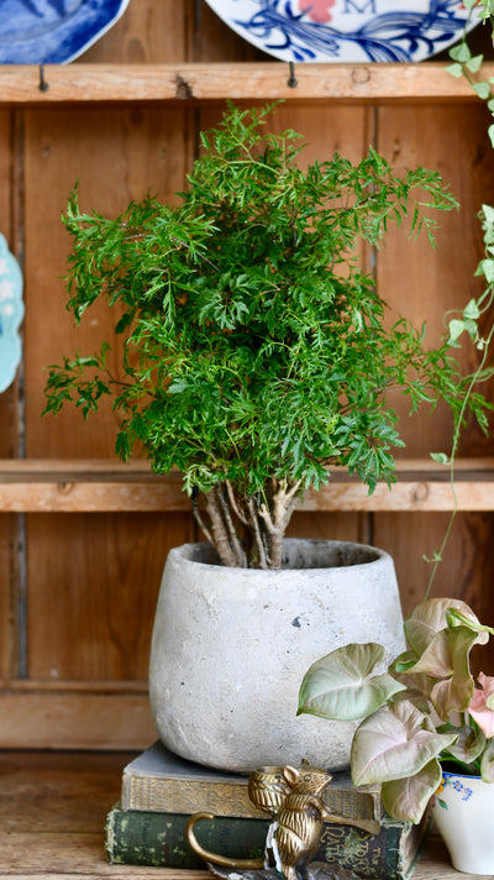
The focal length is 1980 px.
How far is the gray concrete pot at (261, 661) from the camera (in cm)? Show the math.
Endpoints: (150, 649), (405, 649)
Real size ≈ 17.4 cm
Size in pixels = 405 - 150 = 255 px
Distance from the camera = focal length * real size / size in pixels = 1980 * 17.4 / 255 = 135.1 cm
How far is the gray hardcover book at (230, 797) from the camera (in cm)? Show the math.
Endpoints: (122, 777), (378, 795)
Real size ≈ 17.7 cm
Size in pixels = sqrt((378 - 122)^2 + (795 - 777)^2) = 257 px
Distance from the camera = focal length * real size / size in pixels = 1980 * 17.7 / 257 = 136.4 cm
